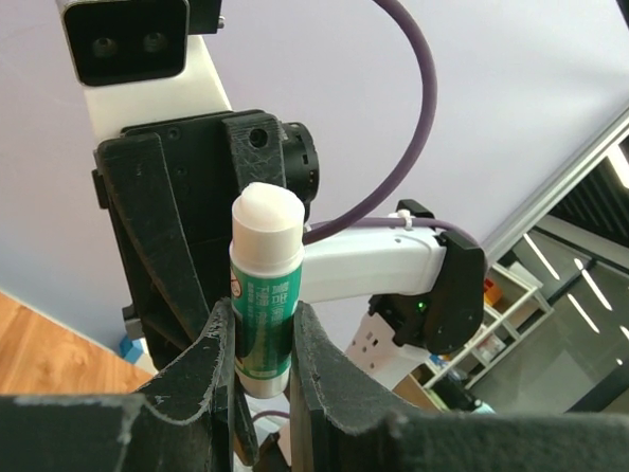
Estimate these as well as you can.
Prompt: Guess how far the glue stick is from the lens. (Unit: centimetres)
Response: 10.7

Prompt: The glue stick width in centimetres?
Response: 1.8

